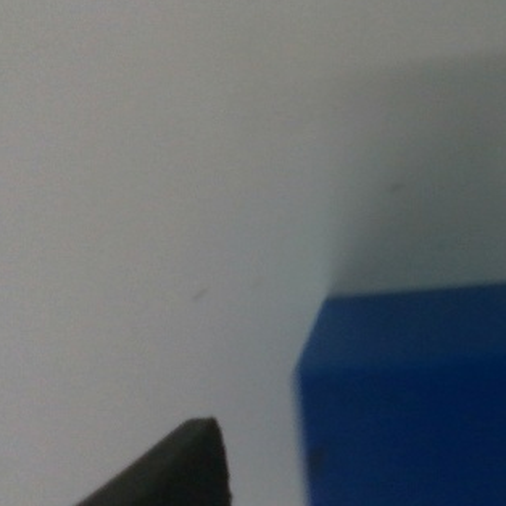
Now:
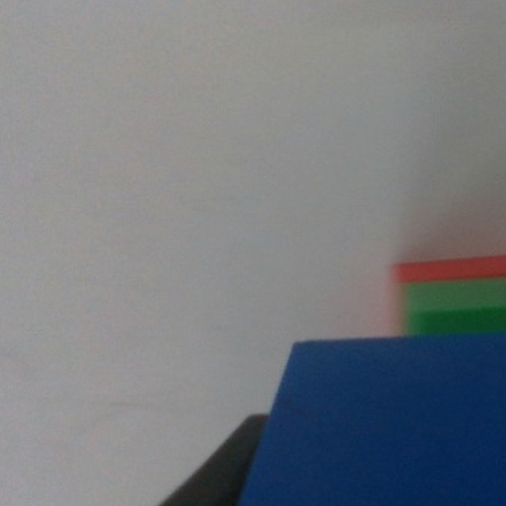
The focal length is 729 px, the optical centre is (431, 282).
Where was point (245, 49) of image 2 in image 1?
out of view
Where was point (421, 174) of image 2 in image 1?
out of view
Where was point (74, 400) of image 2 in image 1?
out of view
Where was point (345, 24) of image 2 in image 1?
out of view
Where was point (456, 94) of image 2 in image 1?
out of view
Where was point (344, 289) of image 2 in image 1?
out of view
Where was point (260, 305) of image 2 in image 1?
out of view
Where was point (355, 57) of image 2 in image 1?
out of view
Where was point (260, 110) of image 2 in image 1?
out of view
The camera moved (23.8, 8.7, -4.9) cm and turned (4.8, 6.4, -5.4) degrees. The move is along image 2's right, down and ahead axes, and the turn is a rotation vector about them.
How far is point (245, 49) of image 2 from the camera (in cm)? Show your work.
Same point in image 1: out of view, so can't triangulate
Depth: about 25.8 cm
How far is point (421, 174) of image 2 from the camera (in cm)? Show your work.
Same point in image 1: out of view, so can't triangulate
Depth: about 27.2 cm
